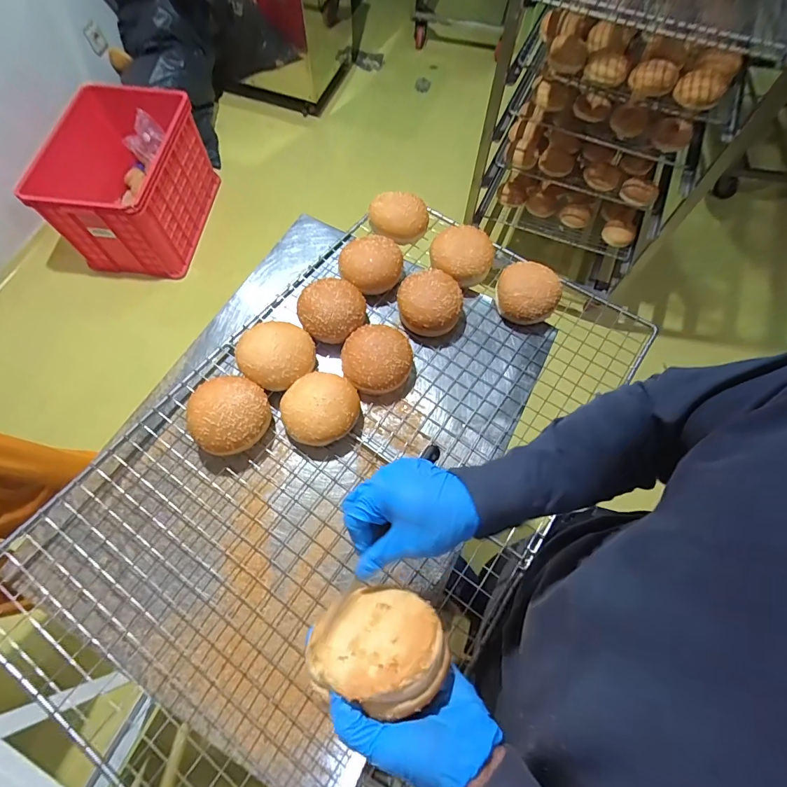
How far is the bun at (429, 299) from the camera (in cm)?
65.4
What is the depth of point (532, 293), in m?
0.644
